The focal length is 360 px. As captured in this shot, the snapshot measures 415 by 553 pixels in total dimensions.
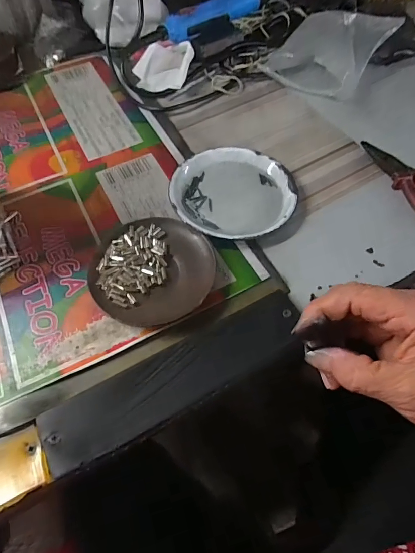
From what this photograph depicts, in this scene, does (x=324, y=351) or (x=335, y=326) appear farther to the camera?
(x=335, y=326)

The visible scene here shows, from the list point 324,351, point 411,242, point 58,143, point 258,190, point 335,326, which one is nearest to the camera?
point 324,351

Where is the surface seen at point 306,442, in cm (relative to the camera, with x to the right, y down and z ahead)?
(16.7, 27.9, 60.4)

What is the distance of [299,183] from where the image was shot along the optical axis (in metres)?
0.413

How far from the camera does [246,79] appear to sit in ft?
1.792

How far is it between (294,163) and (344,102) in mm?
149

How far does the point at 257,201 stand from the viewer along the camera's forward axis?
0.397 m

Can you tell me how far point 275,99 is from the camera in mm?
498

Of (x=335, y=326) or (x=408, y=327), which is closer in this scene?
(x=408, y=327)

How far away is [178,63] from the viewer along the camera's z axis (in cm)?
51.2

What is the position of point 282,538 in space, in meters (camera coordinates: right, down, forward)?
(0.119, 0.416, 0.570)

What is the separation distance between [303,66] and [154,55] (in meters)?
0.213

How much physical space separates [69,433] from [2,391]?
2.79 inches

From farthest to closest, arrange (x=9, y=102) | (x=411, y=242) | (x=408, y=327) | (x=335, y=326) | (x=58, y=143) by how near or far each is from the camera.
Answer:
(x=9, y=102) > (x=58, y=143) > (x=411, y=242) > (x=335, y=326) > (x=408, y=327)

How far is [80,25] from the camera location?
542mm

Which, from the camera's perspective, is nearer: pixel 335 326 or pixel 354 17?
pixel 335 326

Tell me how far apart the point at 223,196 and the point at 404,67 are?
36.8cm

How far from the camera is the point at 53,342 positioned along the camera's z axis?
12.33 inches

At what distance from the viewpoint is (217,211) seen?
38.8 centimetres

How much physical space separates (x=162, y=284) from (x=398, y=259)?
0.232 m

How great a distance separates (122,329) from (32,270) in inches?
4.58

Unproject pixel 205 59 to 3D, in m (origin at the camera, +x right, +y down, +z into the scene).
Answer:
(-0.003, -0.321, 0.531)

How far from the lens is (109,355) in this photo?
0.999 ft
